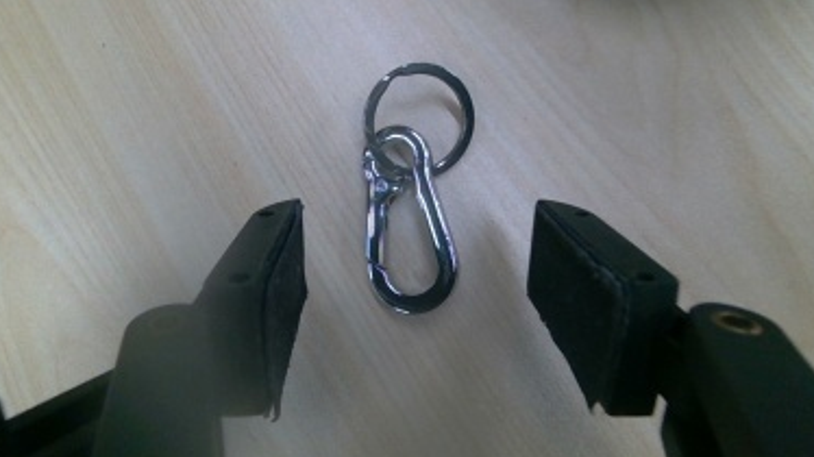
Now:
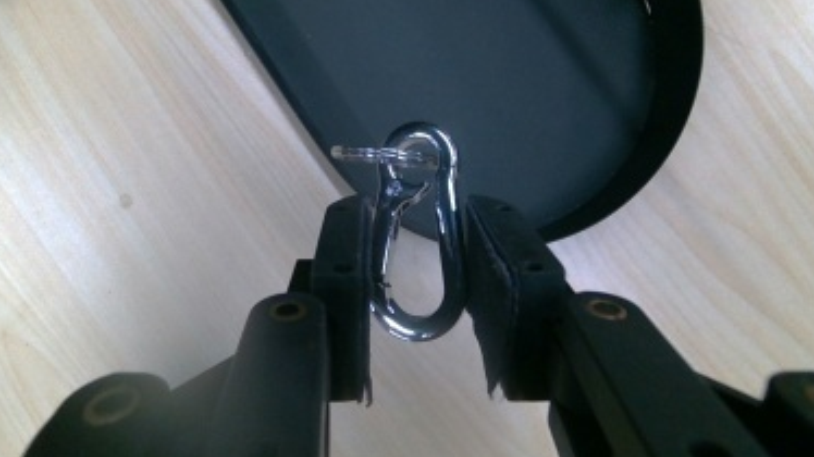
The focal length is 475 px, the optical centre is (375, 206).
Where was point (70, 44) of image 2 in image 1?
out of view
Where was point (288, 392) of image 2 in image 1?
on the gripper
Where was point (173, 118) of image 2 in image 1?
out of view
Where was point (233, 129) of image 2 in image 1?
out of view
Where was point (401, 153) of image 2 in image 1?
moved
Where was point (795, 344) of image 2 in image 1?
out of view
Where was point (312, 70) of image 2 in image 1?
out of view
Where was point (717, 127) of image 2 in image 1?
out of view
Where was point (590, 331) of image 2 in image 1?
on the gripper
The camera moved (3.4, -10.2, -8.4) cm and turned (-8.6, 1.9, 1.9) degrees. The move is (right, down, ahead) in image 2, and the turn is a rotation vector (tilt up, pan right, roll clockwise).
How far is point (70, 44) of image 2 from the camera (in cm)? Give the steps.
In image 1: out of view, so can't triangulate
Estimated depth: about 20.9 cm
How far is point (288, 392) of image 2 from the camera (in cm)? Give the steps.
In image 1: it moves with the camera, so can't triangulate
Estimated depth: about 5.5 cm
